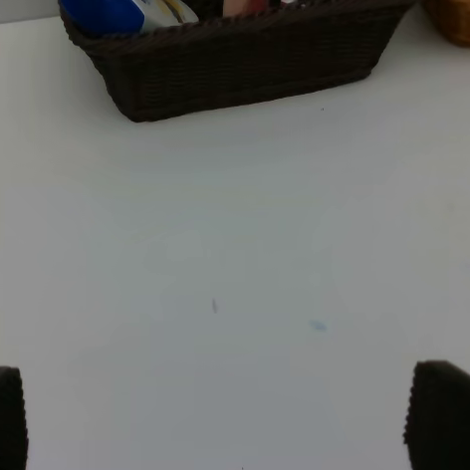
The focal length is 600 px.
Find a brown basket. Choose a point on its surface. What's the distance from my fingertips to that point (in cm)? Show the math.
Where the fingertips would meet: pixel (216, 384), depth ≈ 12.4 cm
Brown basket: pixel (315, 44), depth ≈ 49.6 cm
Forward = object depth − fingertip depth = 49.6 − 12.4 = 37.2 cm
Right of the fingertips ≈ 9.1 cm
Down from the fingertips ≈ -18.7 cm
Distance = √(forward² + right² + down²) = √(37.2² + 9.1² + (-18.7)²) = 42.6 cm
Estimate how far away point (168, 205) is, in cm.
47.7
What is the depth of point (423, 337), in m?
0.41
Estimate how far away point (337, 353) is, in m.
0.40
